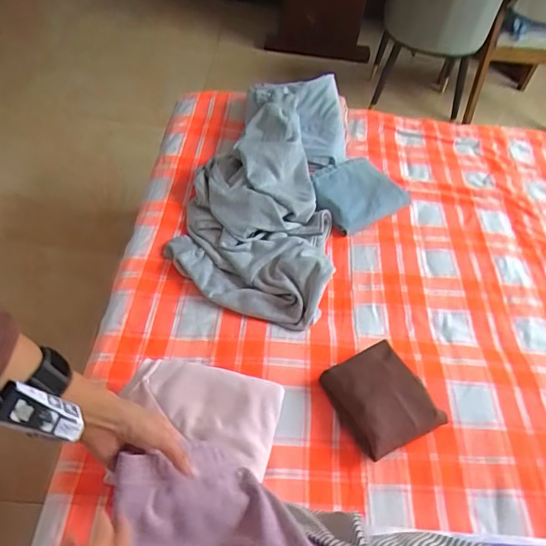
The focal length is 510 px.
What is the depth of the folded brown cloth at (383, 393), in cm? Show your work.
Edge pixels: (358, 353), (407, 444)
Actual size ≈ 17.4 cm
Size in pixels = √((407 − 358)² + (444 − 353)²) = 103 px
Distance = focal length × actual size ÷ size in pixels = 510 × 17.4 ÷ 103 = 86.2 cm
